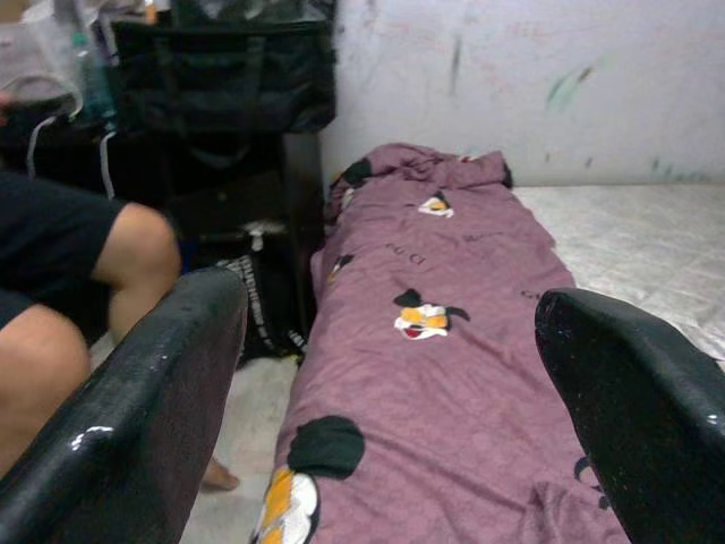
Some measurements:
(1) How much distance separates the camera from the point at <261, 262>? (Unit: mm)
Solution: 1144 mm
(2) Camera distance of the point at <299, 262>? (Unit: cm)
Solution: 115.4 cm
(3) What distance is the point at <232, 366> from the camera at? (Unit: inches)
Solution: 3.7 in
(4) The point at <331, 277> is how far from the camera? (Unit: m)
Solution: 0.901 m
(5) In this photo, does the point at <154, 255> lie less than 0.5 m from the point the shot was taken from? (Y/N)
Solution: N
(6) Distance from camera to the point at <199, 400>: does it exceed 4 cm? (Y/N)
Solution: Y
